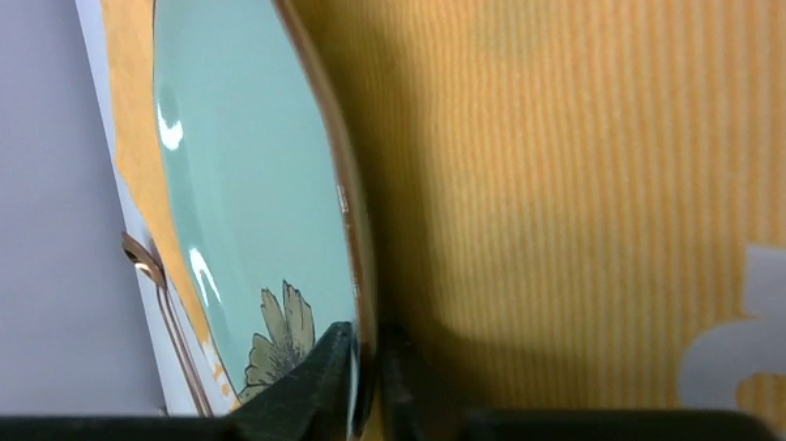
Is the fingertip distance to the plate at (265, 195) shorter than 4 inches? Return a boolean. true
